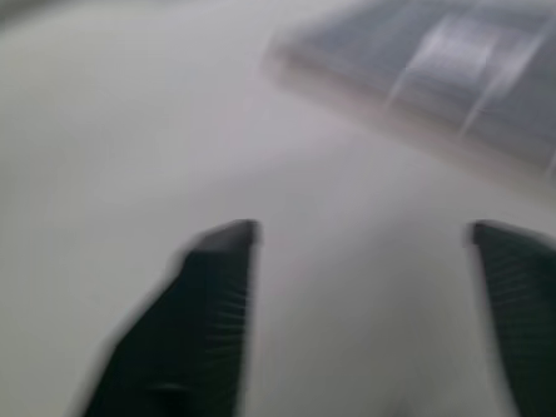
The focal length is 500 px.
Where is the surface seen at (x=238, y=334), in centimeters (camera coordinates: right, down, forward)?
(-0.7, 2.1, 8.5)

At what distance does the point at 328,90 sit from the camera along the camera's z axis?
0.258m

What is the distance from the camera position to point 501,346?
3.28 inches

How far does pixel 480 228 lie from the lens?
102mm

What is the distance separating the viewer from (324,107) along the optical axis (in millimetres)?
249

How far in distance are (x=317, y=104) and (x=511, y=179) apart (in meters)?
0.106

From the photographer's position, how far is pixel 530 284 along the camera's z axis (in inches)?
2.89

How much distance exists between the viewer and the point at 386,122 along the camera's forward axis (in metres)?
0.230

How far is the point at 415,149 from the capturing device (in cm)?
21.1

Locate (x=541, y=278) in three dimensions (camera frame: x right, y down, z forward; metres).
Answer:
(0.040, 0.011, 0.071)

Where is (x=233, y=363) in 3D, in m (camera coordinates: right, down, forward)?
(-0.007, 0.025, 0.081)

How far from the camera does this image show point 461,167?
195 millimetres

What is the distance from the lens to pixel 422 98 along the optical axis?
0.230 metres
